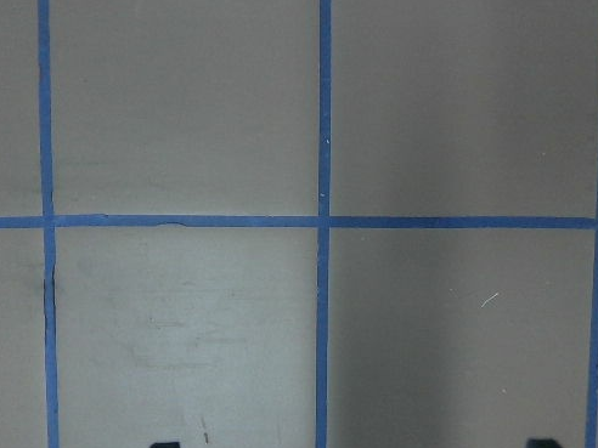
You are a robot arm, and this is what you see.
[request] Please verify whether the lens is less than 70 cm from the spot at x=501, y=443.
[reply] yes
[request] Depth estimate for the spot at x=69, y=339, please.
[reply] 49.9 cm
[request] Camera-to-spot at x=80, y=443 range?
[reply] 50.1 cm
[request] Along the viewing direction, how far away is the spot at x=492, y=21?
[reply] 48.3 cm
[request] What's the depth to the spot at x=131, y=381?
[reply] 49.9 cm
